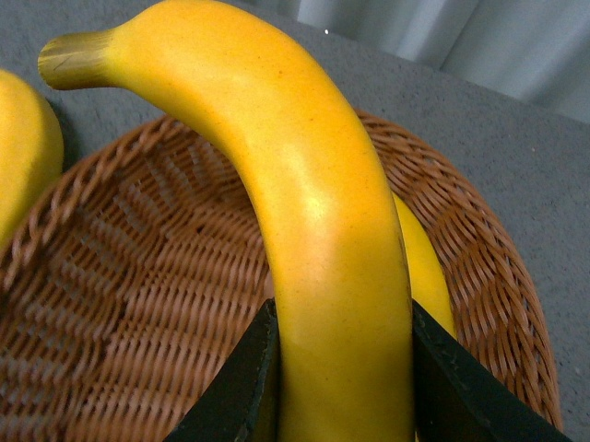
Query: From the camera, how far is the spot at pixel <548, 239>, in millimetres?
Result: roughly 299 millimetres
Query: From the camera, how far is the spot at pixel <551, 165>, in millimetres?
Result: roughly 350 millimetres
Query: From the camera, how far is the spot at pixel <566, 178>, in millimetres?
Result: roughly 344 millimetres
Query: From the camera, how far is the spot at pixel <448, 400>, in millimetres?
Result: roughly 69 millimetres
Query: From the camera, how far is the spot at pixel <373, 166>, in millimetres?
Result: roughly 83 millimetres
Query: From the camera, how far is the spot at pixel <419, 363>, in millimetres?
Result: roughly 80 millimetres
